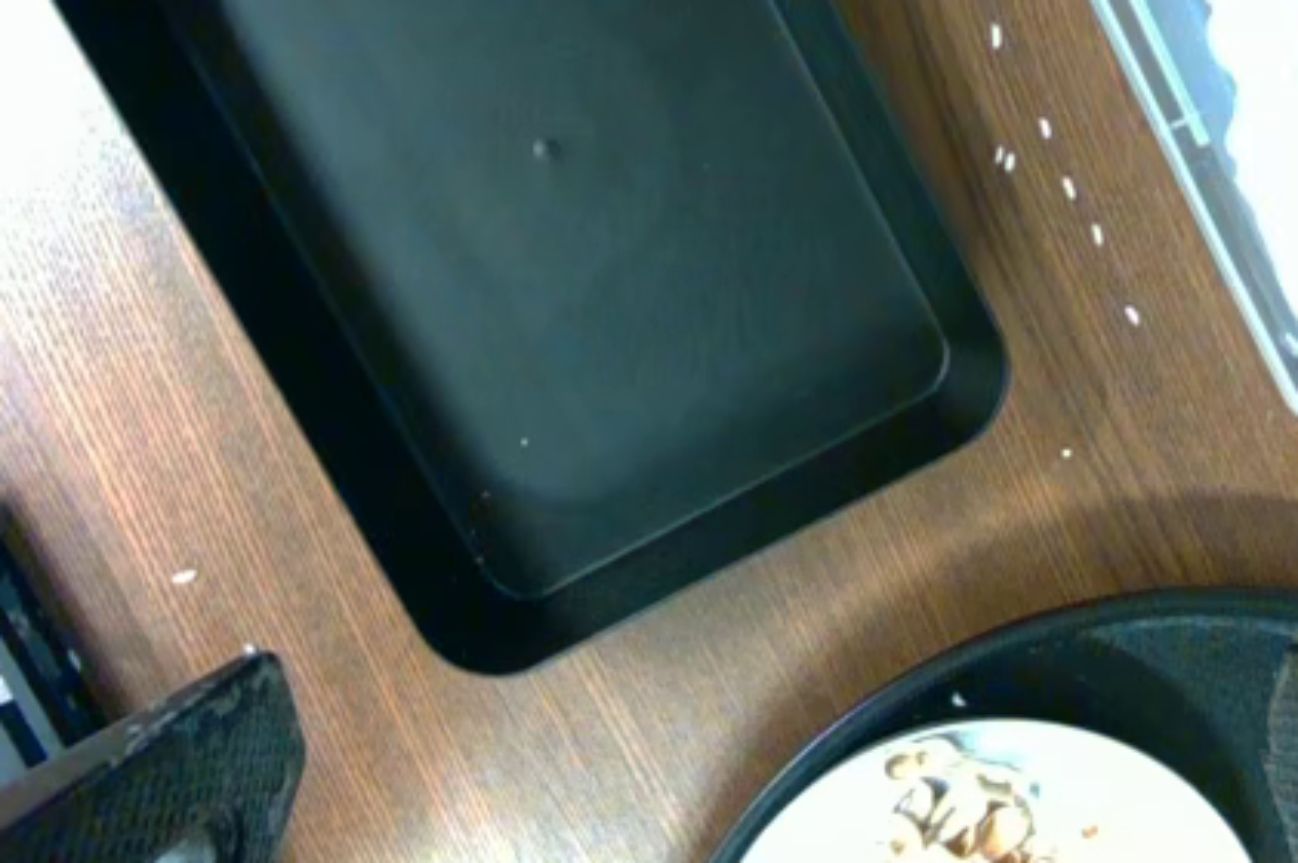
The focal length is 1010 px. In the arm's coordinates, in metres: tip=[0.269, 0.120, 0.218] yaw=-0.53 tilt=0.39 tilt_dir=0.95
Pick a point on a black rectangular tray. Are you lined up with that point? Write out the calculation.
Black rectangular tray: pixel (457, 26)
Where the gripper would land: (761, 409)
Gap right in the picture ≈ -0.095 m
Gap up in the picture ≈ 0.118 m
Picture right, in the arm's axes = (cos(yaw), sin(yaw)) = (cos(-0.53), sin(-0.53)) = (0.863, -0.506)
Picture up, in the arm's axes = (-sin(yaw), cos(yaw)) = (0.506, 0.863)
Move = gap right × picture right + gap up × picture up = -0.095 × (0.863, -0.506) + 0.118 × (0.506, 0.863) = (-0.022, 0.150) m
New position = tip + move = (0.269, 0.120) + (-0.022, 0.150) = (0.247, 0.270) m
Distance to move = √((-0.022)² + 0.150²) = 0.152 m
Lined up (within 0.02 m)? 0.152 ≥ 0.02, so no
